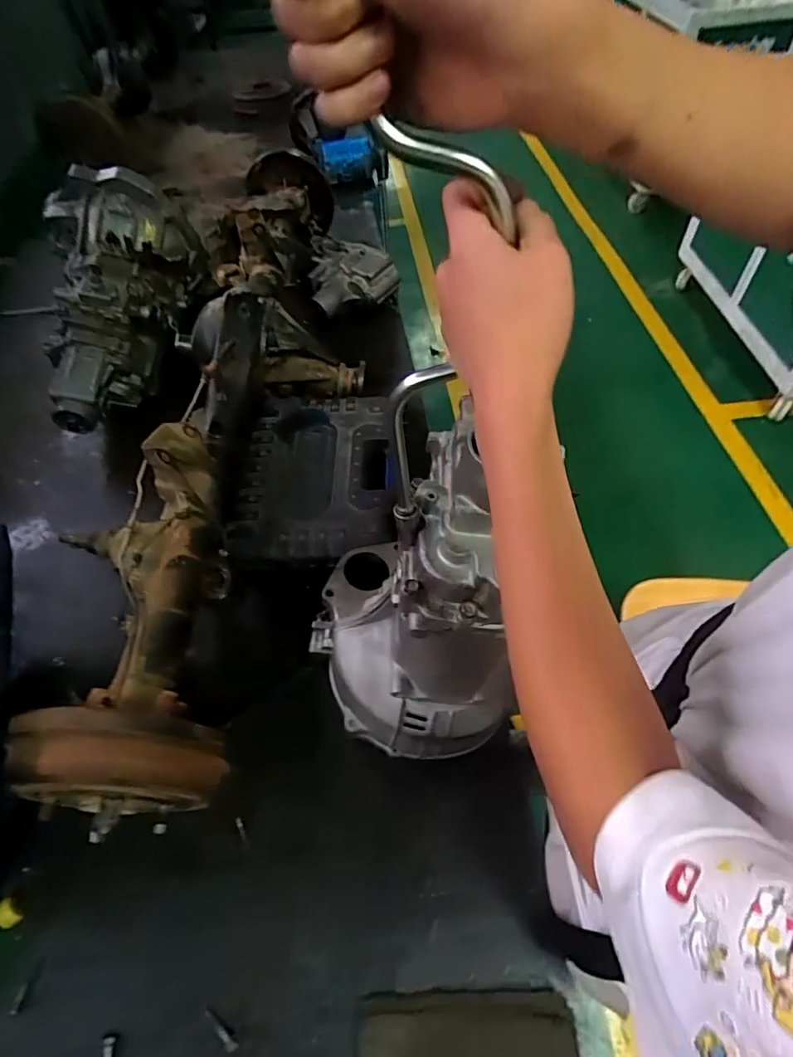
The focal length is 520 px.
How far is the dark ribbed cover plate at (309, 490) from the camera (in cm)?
90.2
